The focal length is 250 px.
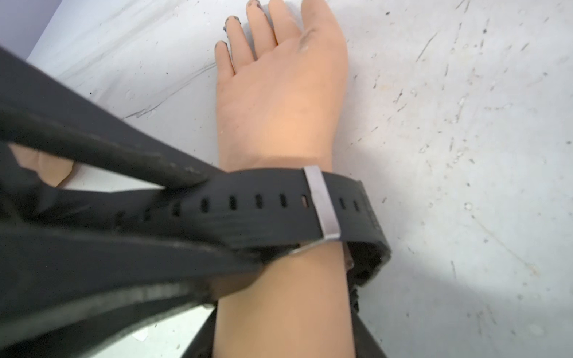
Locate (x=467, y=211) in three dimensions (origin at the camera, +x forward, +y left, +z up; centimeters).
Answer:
(11.1, -8.0, -1.4)

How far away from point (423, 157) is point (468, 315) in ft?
0.218

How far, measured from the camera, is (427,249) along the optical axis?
111mm

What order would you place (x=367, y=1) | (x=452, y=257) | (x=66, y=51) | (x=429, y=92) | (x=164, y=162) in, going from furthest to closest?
(x=66, y=51)
(x=367, y=1)
(x=429, y=92)
(x=452, y=257)
(x=164, y=162)

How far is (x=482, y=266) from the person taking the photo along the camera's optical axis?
0.103 metres

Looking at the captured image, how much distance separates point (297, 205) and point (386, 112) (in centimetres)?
9.9

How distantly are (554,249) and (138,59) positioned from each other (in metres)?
0.347

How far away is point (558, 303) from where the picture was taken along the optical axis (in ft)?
0.300

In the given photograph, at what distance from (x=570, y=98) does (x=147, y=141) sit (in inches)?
6.65

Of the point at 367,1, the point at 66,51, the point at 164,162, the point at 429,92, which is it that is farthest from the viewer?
the point at 66,51

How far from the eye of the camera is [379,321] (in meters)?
0.109

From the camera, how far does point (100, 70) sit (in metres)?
0.293

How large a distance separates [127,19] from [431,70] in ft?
1.182

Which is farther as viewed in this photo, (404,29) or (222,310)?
(404,29)

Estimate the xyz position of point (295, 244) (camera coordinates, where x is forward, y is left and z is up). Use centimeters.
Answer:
(6.2, -0.2, -1.5)

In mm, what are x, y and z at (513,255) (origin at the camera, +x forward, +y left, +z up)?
(100, -91, -29)

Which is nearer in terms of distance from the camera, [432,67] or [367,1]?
[432,67]

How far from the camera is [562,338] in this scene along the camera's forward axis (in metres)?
0.088

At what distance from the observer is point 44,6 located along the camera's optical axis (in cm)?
45.8

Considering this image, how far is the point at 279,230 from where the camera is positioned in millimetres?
63

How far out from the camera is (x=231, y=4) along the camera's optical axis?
0.760 feet

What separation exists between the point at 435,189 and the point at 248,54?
13.2 cm

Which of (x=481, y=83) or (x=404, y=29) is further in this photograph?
(x=404, y=29)
